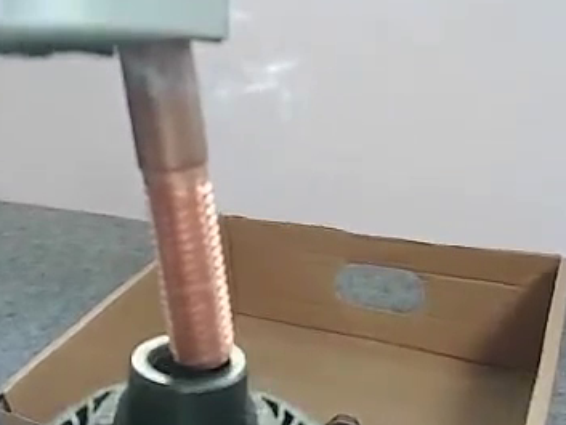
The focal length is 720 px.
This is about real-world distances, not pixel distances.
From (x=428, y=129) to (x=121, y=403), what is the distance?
0.369m

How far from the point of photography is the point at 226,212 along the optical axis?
21.26 inches

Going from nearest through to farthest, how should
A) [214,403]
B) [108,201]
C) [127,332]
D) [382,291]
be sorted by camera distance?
[214,403]
[127,332]
[382,291]
[108,201]

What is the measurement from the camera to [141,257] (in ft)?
1.818

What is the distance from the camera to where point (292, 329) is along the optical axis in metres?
0.425

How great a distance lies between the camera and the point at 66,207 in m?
0.619

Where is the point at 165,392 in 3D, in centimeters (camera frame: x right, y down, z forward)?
(-1.7, 2.6, 10.3)

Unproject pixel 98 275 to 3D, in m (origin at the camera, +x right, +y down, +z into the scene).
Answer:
(-0.136, 0.046, 0.528)

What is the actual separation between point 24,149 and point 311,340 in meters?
0.327

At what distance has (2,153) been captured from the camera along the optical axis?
0.619 m

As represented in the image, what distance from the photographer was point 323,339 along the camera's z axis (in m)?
0.414

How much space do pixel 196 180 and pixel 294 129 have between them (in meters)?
0.399

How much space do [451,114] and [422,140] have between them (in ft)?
0.078

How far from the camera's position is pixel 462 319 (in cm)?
37.8

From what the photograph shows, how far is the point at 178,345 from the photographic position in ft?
0.350

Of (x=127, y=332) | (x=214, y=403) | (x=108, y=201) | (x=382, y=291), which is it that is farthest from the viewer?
(x=108, y=201)

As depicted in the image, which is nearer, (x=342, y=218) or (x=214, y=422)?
(x=214, y=422)

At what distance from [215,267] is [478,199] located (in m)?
0.375

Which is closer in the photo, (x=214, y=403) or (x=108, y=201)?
(x=214, y=403)

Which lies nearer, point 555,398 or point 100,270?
point 555,398

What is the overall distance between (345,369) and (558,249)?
160 mm

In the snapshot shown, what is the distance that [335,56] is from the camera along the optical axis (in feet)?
1.514

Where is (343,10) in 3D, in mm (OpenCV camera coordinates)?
(37, -121, 449)
